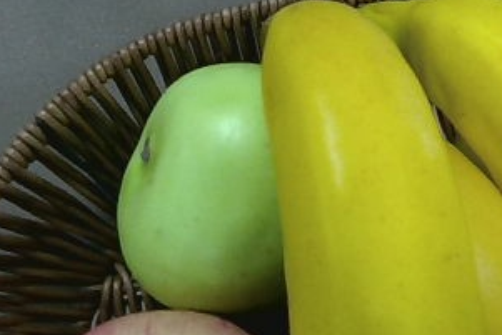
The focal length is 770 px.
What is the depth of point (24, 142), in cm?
23.8
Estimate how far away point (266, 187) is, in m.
0.203
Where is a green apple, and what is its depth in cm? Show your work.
Location: (195, 204)
Edge pixels: (182, 76), (208, 310)
Size in pixels = √((208 − 182)² + (310 − 76)²) = 235 px
Physical size ≈ 6.5 cm
Depth = focal length × physical size / size in pixels = 770 × 6.5 / 235 = 21.3 cm
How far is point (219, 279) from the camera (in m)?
0.203
